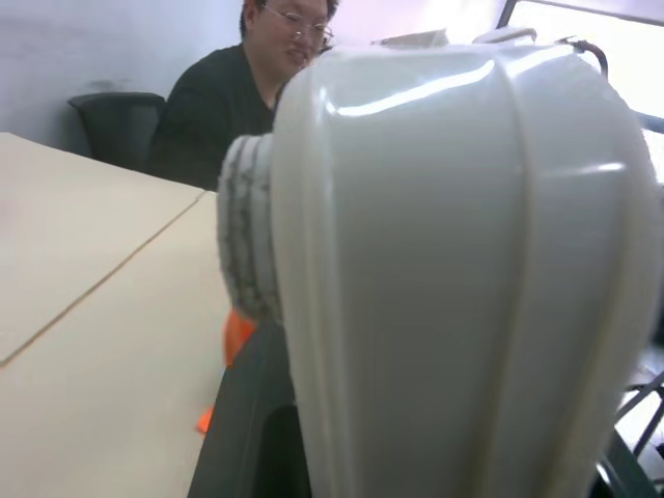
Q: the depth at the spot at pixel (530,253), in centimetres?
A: Around 4.7 centimetres.
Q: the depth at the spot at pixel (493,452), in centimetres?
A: Around 5.5 centimetres.
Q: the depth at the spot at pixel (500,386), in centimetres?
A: Around 5.2 centimetres.
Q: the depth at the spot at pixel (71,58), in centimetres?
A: Around 82.8 centimetres.
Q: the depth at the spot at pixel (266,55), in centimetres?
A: Around 80.1 centimetres.
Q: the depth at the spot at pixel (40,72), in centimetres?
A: Around 78.5 centimetres.
